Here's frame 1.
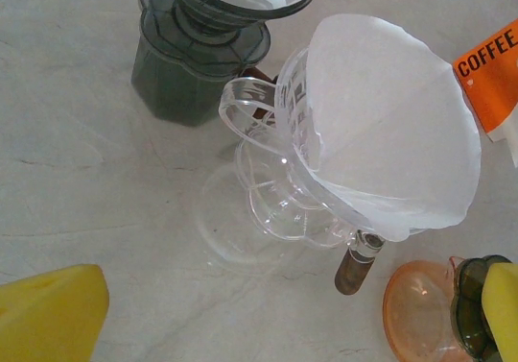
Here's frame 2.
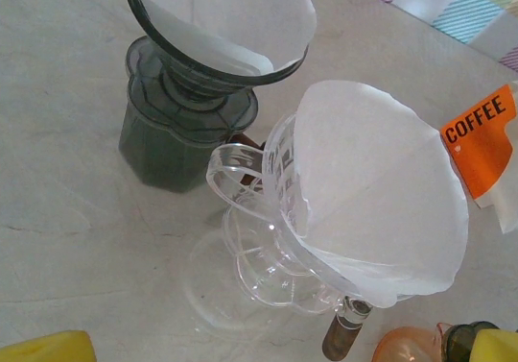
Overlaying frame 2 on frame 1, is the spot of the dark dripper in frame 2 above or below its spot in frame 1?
below
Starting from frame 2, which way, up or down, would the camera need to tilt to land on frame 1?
down
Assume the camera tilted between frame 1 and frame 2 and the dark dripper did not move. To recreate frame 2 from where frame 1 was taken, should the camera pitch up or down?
up
